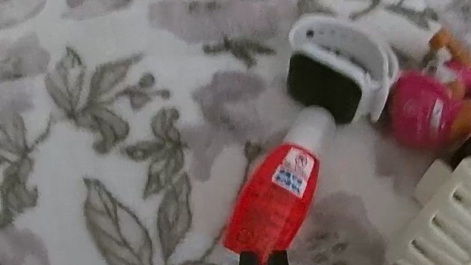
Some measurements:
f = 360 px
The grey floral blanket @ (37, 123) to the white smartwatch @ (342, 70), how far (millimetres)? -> ~159 mm.
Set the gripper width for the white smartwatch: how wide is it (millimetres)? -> ~48 mm.
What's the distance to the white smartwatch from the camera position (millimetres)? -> ~147 mm.
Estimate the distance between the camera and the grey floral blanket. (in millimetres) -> ~172 mm.
